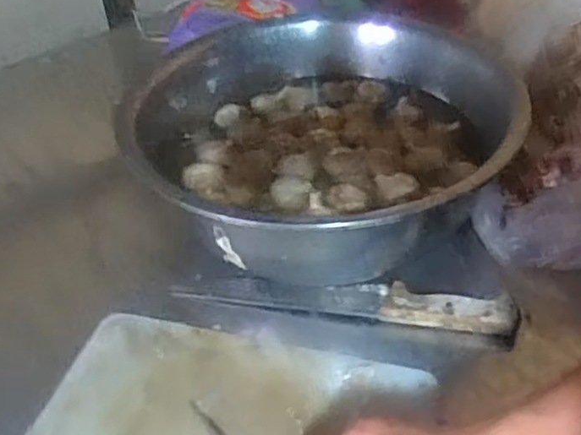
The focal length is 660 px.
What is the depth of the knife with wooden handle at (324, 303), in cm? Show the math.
Edge pixels: (171, 288), (516, 329)
Real span ≈ 36.4 cm
Span in pixels = √((516 − 171)² + (329 − 288)²) = 347 px
Depth = focal length × real span / span in pixels = 660 × 36.4 / 347 = 69.2 cm
